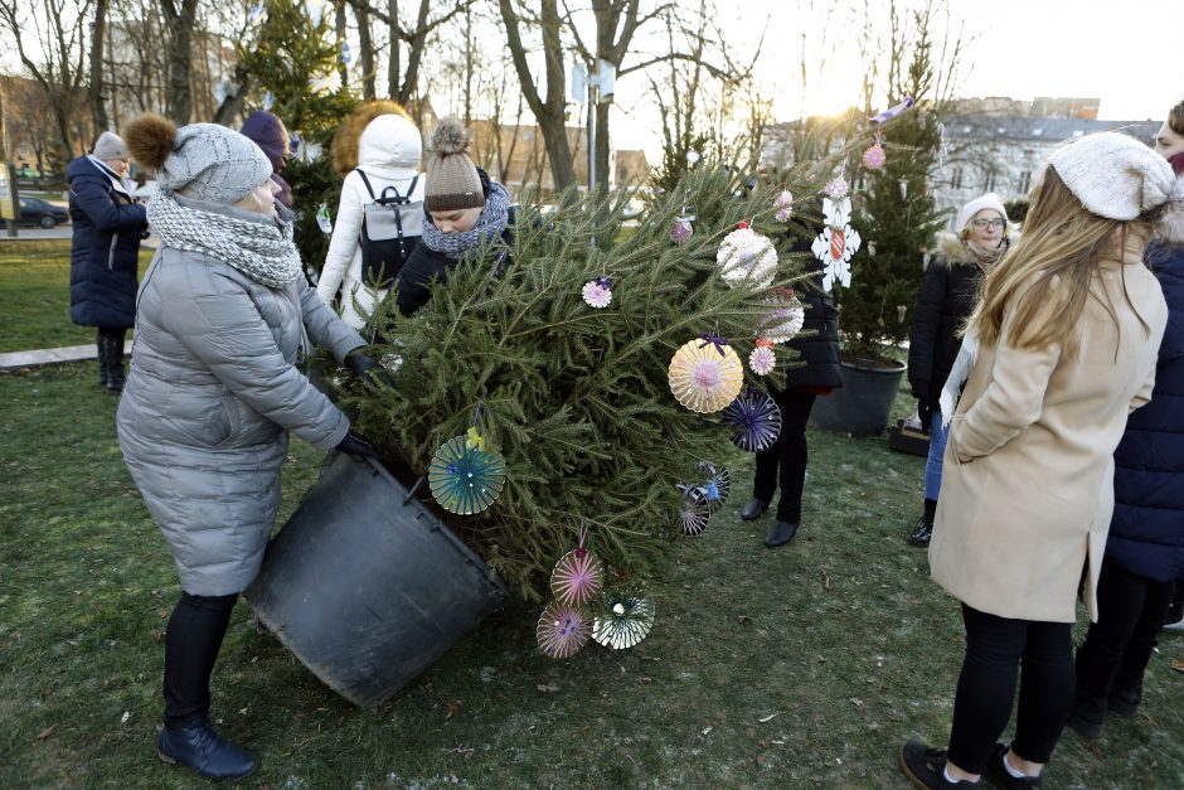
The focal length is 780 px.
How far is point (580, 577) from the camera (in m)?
2.227
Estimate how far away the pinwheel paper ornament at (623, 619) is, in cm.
243.0
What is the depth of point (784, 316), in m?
2.535
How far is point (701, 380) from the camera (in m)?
2.139
